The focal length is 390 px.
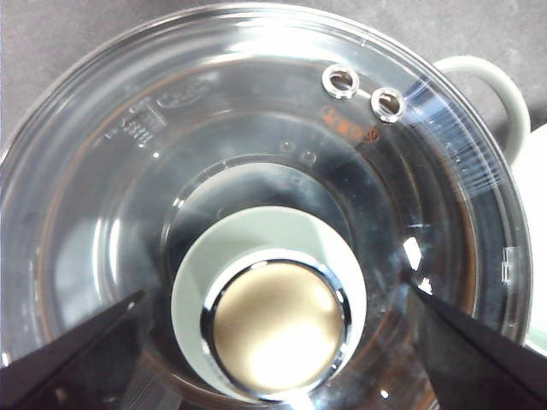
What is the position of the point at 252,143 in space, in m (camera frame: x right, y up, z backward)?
(-0.019, 0.037, -0.236)

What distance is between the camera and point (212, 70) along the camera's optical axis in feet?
0.568

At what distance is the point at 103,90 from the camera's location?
0.163 meters

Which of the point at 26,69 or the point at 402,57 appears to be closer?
the point at 402,57

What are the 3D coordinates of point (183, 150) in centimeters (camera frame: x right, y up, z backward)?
(-5.7, 3.0, -22.0)

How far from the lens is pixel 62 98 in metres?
0.158

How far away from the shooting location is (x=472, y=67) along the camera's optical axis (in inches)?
7.73

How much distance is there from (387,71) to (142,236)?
6.66 inches

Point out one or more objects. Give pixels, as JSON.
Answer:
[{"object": "glass lid", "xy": [256, 129]}]

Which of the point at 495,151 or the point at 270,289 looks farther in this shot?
the point at 495,151

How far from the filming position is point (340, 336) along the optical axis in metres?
0.117

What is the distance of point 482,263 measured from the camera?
19.1 centimetres

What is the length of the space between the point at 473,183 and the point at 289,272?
12.0 centimetres

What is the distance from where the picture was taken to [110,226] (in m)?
0.218

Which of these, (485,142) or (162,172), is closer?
(485,142)

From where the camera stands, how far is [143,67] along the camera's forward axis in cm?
16.4
